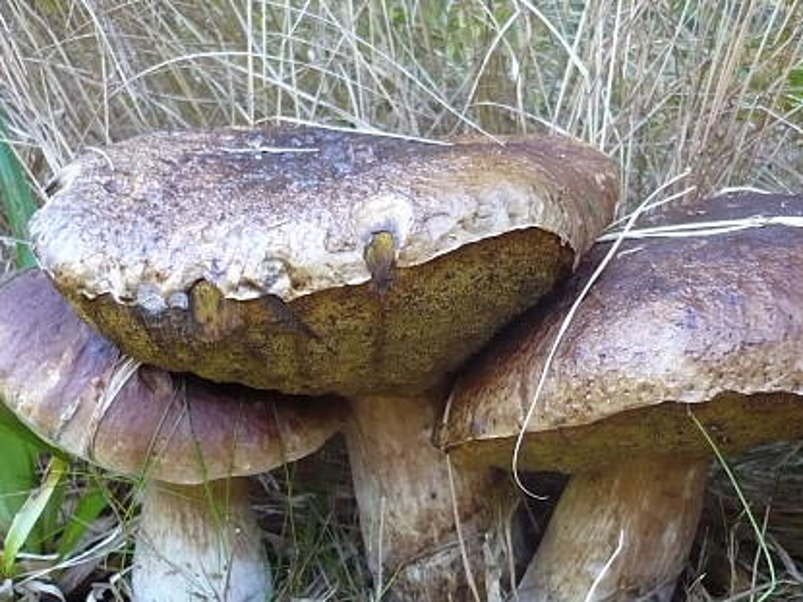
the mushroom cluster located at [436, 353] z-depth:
50.8 cm.
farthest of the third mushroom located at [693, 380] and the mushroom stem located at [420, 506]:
The mushroom stem.
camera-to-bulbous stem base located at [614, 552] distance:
56.0 cm.
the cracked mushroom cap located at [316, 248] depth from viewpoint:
45.4 cm.
